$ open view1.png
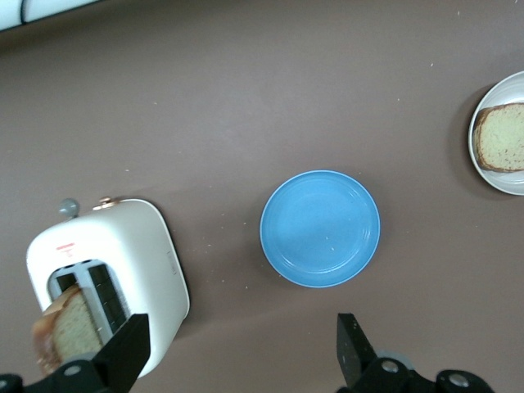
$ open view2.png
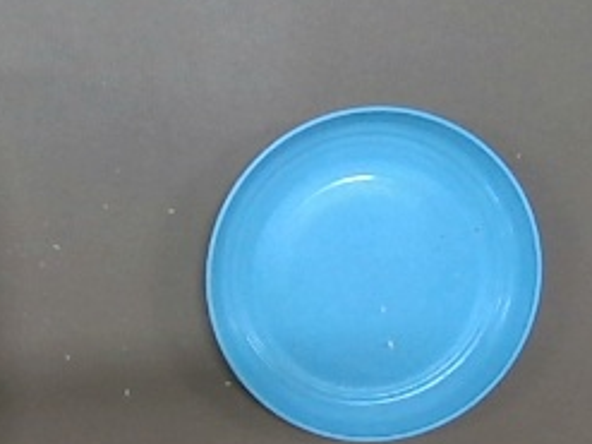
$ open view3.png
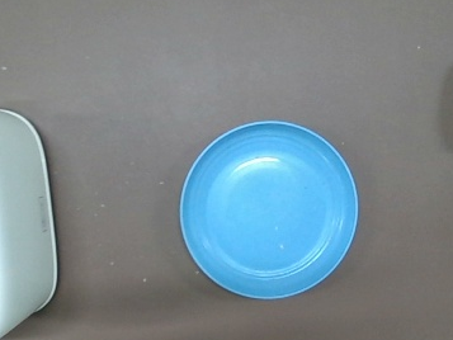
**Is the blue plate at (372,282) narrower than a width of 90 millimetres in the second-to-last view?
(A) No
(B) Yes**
A

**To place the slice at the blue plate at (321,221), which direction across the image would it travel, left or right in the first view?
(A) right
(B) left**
B

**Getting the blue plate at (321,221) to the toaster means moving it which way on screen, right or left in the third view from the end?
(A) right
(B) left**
B

